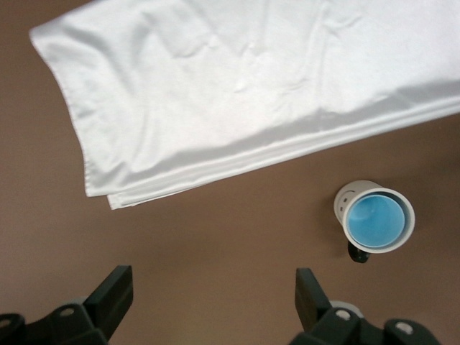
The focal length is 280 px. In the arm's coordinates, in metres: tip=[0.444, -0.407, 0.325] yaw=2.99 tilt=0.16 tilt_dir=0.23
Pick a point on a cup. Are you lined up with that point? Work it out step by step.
Cup: pixel (374, 221)
Where the gripper would land: (254, 183)
Error right in the image ≈ 0.192 m
Error up in the image ≈ -0.055 m
Image right, in the arm's axes = (cos(yaw), sin(yaw)) = (cos(2.99), sin(2.99)) = (-0.989, 0.151)
Image up, in the arm's axes = (-sin(yaw), cos(yaw)) = (-0.151, -0.989)
Move = error right × image right + error up × image up = 0.192 × (-0.989, 0.151) + (-0.055) × (-0.151, -0.989) = (-0.182, 0.083) m
Target = tip + move = (0.444, -0.407) + (-0.182, 0.083) = (0.262, -0.324) m
Distance to move = √((-0.182)² + 0.083²) = 0.200 m
Lined up (within 0.02 m)? 0.200 ≥ 0.02, so no
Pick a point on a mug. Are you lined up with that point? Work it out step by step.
Mug: pixel (348, 198)
Where the gripper would land: (254, 183)
Error right in the image ≈ 0.142 m
Error up in the image ≈ -0.010 m
Image right, in the arm's axes = (cos(yaw), sin(yaw)) = (cos(2.99), sin(2.99)) = (-0.989, 0.151)
Image up, in the arm's axes = (-sin(yaw), cos(yaw)) = (-0.151, -0.989)
Move = error right × image right + error up × image up = 0.142 × (-0.989, 0.151) + (-0.010) × (-0.151, -0.989) = (-0.139, 0.031) m
Target = tip + move = (0.444, -0.407) + (-0.139, 0.031) = (0.305, -0.376) m
Distance to move = √((-0.139)² + 0.031²) = 0.142 m
Lined up (within 0.02 m)? 0.142 ≥ 0.02, so no
